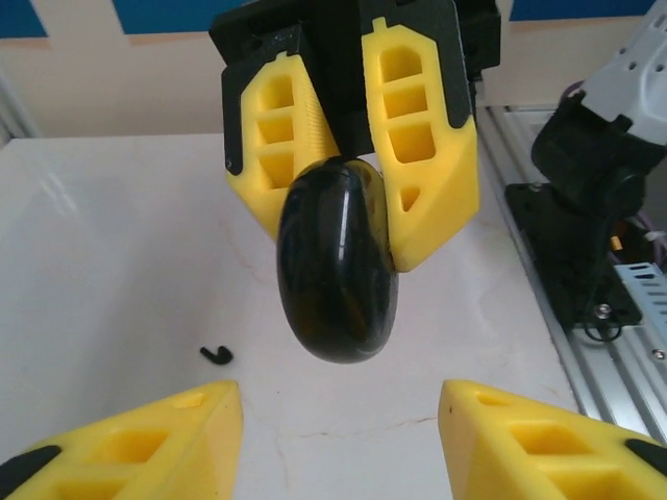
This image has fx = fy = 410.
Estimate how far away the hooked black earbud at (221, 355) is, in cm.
36.8
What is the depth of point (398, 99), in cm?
11.0
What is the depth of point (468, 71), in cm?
14.5
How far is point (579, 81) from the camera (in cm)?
61.6
